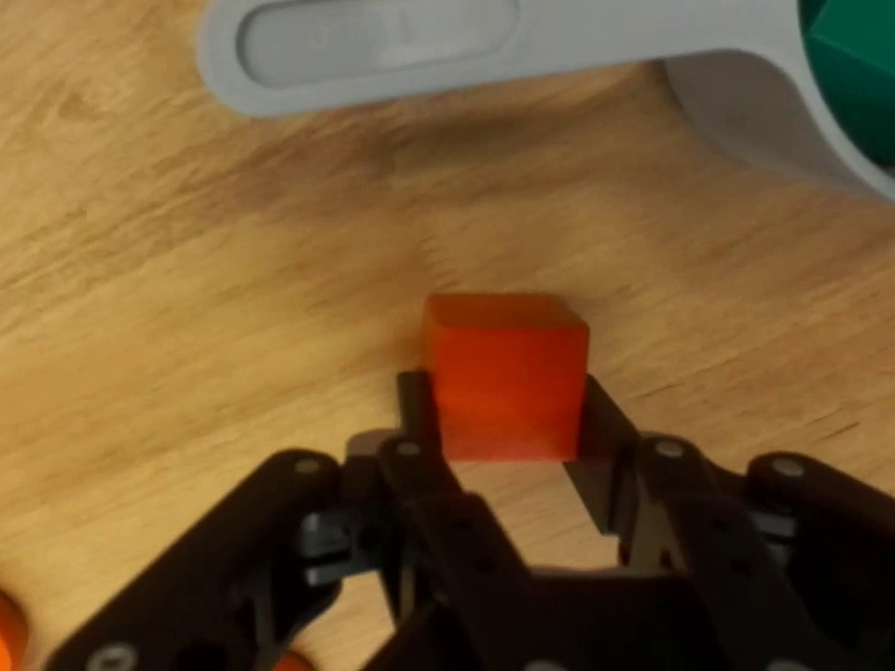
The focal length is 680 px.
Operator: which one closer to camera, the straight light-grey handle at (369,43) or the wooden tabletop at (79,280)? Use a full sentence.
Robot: In this photo, of the straight light-grey handle at (369,43) and the wooden tabletop at (79,280), the one closer to the camera is the straight light-grey handle.
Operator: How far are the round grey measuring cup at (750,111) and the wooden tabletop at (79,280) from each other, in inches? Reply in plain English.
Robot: Straight-line distance, the round grey measuring cup at (750,111) to the wooden tabletop at (79,280): 5.8 inches.
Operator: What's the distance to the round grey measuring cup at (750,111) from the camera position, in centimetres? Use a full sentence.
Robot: Seen from the camera, the round grey measuring cup at (750,111) lies at a depth of 12.1 centimetres.
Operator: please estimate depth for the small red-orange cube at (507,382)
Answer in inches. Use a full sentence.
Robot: Looking through the camera, the small red-orange cube at (507,382) is about 5.9 inches away.
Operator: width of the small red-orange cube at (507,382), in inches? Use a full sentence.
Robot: The small red-orange cube at (507,382) has a width of 1.4 inches.
